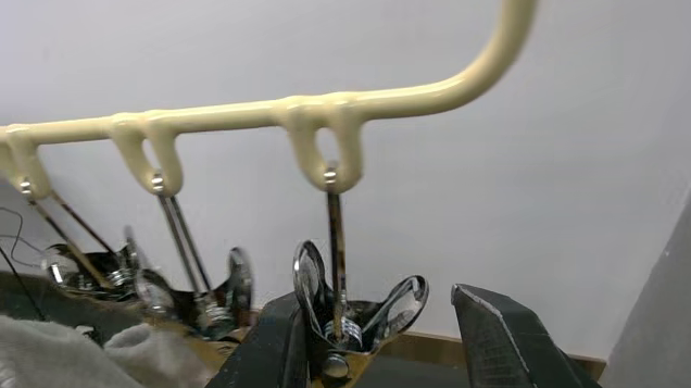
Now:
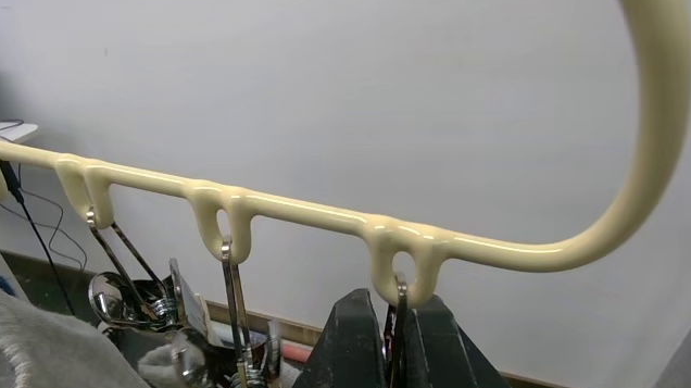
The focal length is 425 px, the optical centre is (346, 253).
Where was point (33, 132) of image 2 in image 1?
out of view
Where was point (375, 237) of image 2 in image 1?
moved
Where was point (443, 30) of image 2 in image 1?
[393, 10]
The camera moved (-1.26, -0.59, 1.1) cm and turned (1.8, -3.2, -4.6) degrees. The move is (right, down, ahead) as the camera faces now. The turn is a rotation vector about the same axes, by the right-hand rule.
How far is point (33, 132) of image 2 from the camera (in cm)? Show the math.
In image 1: out of view, so can't triangulate
Estimated depth ≈ 87.8 cm
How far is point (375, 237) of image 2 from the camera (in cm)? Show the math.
In image 1: it moved, so can't triangulate
Estimated depth ≈ 8.3 cm
